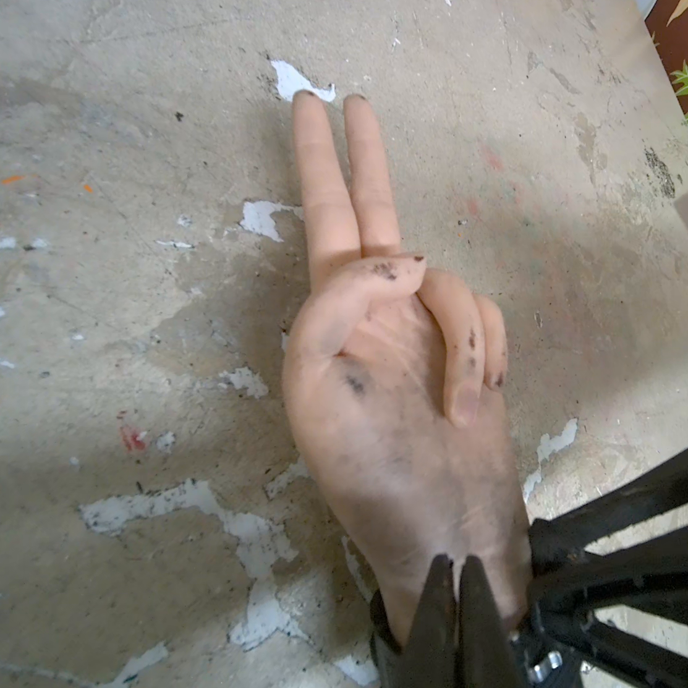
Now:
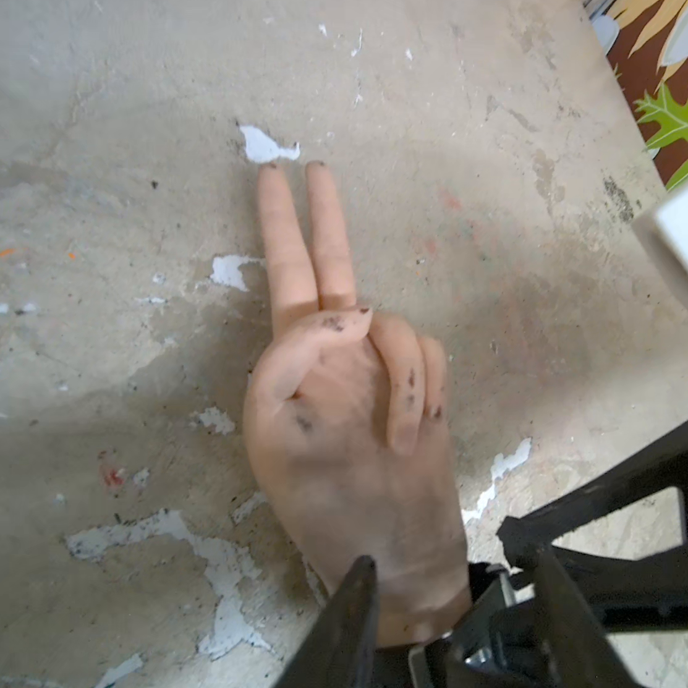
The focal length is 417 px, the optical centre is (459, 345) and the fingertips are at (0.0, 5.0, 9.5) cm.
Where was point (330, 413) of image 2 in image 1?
[381, 375]
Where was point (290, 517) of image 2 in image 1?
[338, 492]
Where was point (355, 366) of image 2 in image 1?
[403, 325]
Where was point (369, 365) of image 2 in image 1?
[419, 325]
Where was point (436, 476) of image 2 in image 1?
[496, 451]
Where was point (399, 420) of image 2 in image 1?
[459, 385]
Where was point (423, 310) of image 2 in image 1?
[466, 275]
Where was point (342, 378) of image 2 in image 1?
[390, 338]
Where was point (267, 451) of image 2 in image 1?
[313, 414]
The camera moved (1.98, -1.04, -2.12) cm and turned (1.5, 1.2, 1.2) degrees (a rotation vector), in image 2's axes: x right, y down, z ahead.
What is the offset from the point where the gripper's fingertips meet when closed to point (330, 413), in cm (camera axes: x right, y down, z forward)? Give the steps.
In image 1: (381, 375)
Lens distortion: small
With the camera's turn undone = (381, 375) rotated by (-1.5, -1.2, -1.2) degrees = (373, 388)
Disparity in x = 373 - 330 = 43 px
Pixels from centre = 373 - 459 = -86 px
Depth = (focal length * move right - pixels from centre * move ahead) / disparity = (417 * 1.98 - (-86) * (-2.12)) / 43 = (825.66 - 182.32) / 43 = 643.34 / 43 = 15.0 cm
Right of the camera ~ -4.7 cm
Down from the camera ~ 2.3 cm
Offset = (right, down, depth) - fingertips = (-4.7, 2.3, 15.0) - (0.0, 5.0, 9.5) = (-4.7, -2.7, 5.5) cm
Is that point where the fingertips would close? no
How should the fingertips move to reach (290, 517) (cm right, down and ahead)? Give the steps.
In image 1: (338, 492)
Lens distortion: small
With the camera's turn undone = (338, 492) rotated by (-1.5, -1.2, -1.2) degrees = (331, 508)
Disparity in x = 331 - 290 = 41 px
Pixels from centre = 331 - 459 = -128 px
Depth = (focal length * move right - pixels from centre * move ahead) / disparity = (417 * 1.98 - (-128) * (-2.12)) / 41 = (825.66 - 271.36) / 41 = 554.3 / 41 = 13.5 cm
Right of the camera ~ -5.5 cm
Down from the camera ~ 5.2 cm
Offset = (right, down, depth) - fingertips = (-5.5, 5.2, 13.5) - (0.0, 5.0, 9.5) = (-5.5, 0.2, 4.0) cm
Is that point where the fingertips would close? no
